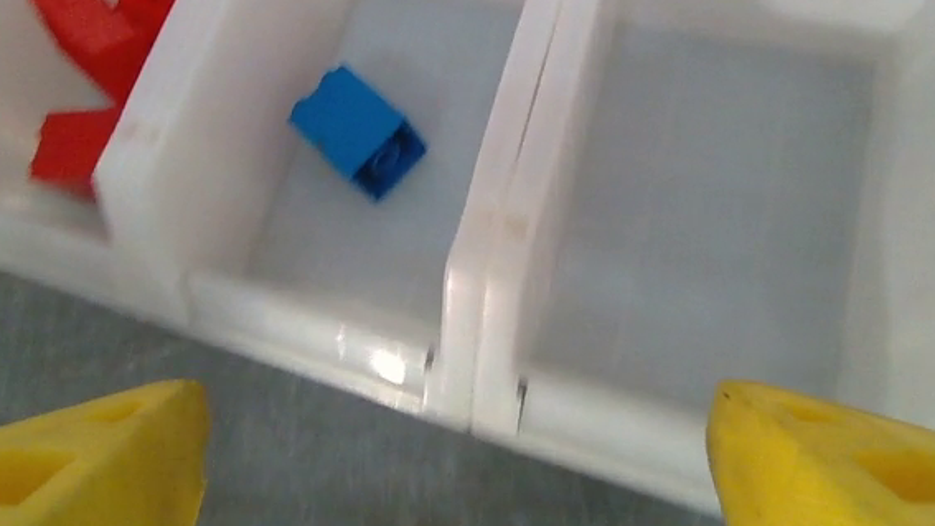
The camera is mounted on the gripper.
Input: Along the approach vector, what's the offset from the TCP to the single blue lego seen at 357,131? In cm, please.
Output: 15.4 cm.
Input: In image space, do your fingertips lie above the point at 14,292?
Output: No.
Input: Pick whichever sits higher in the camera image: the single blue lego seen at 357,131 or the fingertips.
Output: The single blue lego seen at 357,131.
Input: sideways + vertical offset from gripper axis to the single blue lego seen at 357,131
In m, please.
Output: 0.038 m to the left, 0.020 m down.
